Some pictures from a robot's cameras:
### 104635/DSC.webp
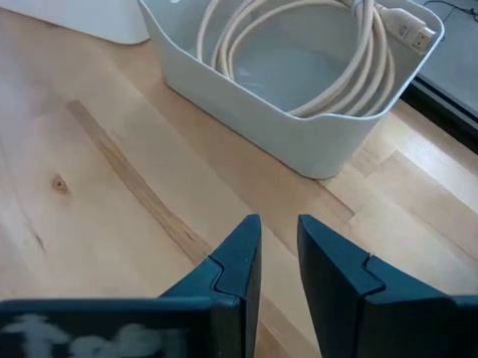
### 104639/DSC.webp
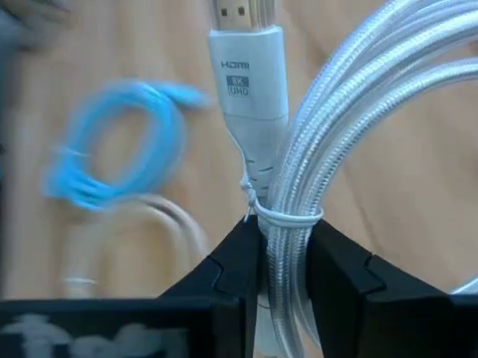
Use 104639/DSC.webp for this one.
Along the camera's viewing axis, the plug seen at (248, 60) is 8.4 cm out.
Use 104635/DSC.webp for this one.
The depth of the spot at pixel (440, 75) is 161.9 cm.
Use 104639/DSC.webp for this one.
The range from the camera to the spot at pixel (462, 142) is 21.7 cm.
